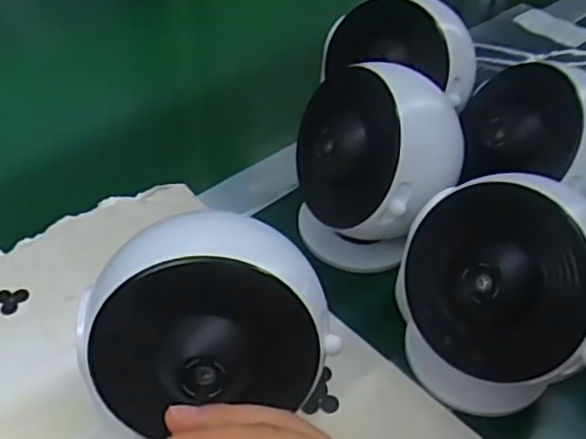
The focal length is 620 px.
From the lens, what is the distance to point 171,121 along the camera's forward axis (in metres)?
1.275

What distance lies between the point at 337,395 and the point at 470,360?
8.2 cm

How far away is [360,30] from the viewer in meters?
0.448

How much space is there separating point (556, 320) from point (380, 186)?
0.389 ft

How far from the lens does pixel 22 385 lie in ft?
1.172

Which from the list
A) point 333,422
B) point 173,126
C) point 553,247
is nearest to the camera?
point 553,247

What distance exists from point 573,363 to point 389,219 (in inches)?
4.84

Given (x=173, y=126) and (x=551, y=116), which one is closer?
(x=551, y=116)

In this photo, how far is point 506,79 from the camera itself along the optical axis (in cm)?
40.2

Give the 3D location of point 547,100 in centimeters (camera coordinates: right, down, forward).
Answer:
(15.6, -7.3, 37.7)

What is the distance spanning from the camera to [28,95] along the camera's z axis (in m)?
1.403

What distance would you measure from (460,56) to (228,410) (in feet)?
1.033

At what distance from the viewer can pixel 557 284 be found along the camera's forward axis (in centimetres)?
28.4

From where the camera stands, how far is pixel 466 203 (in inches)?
12.34

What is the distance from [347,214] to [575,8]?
0.529m

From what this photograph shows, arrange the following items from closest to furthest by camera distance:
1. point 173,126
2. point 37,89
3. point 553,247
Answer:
1. point 553,247
2. point 173,126
3. point 37,89

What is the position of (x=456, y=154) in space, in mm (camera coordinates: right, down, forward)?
(100, -40, 378)

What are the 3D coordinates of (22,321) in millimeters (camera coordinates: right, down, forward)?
(-161, 61, 381)

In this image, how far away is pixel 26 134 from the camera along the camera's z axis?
4.710 ft

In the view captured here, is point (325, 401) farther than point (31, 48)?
No

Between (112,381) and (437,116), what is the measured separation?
0.231 meters

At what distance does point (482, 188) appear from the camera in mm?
309

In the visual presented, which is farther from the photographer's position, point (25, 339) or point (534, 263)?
point (25, 339)
